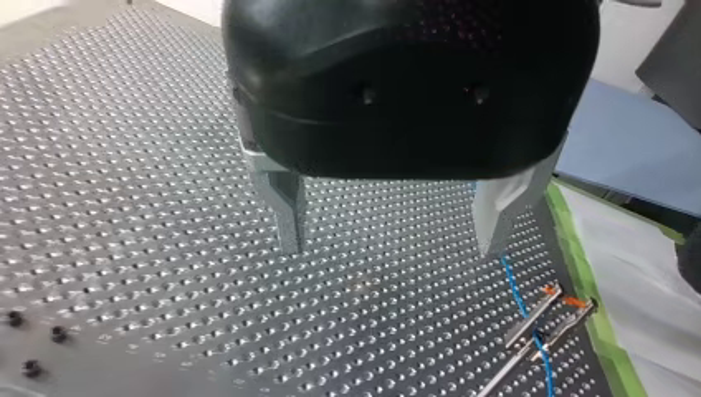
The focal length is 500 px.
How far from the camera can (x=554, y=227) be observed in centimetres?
79.3

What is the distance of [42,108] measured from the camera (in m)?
0.528

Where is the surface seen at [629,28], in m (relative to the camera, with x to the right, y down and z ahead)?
(0.731, -0.496, 1.350)

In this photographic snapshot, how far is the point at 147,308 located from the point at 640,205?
100.6cm

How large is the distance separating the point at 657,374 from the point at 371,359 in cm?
37.5

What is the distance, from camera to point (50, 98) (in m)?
0.544

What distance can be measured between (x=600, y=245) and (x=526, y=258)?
0.213 metres

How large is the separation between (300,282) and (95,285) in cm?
17.4

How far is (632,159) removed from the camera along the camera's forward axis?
1.093 m

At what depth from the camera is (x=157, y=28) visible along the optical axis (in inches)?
30.89

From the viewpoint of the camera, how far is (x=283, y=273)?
47.8cm

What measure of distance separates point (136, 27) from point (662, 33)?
132.2 cm

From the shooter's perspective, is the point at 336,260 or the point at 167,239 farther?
the point at 336,260

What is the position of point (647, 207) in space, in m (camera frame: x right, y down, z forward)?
(0.604, -0.014, 1.047)

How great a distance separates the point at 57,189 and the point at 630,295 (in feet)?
2.407

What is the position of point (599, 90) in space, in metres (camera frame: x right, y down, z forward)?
(0.632, -0.322, 1.312)

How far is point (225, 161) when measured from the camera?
1.915 ft

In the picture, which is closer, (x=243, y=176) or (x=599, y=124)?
(x=243, y=176)

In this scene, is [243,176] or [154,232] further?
[243,176]

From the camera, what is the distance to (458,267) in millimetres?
603

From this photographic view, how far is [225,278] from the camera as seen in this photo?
1.463 feet

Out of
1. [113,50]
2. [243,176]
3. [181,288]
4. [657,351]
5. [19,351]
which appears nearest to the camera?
[19,351]

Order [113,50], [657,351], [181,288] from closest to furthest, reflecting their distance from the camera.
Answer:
[181,288] < [657,351] < [113,50]
